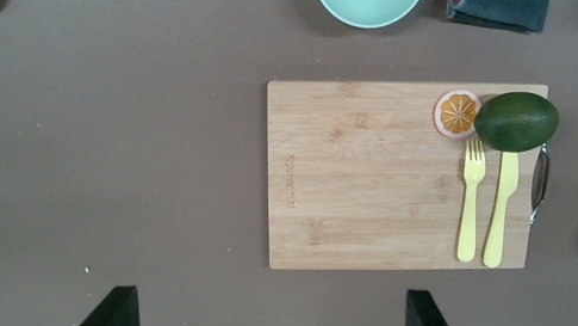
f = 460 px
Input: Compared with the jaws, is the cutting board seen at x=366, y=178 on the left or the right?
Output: right
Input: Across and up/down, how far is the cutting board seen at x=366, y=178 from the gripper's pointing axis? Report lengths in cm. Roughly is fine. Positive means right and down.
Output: (9, 4)
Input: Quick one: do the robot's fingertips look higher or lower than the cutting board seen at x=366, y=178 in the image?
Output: lower
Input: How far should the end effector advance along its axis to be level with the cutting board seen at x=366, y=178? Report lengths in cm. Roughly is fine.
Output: 39
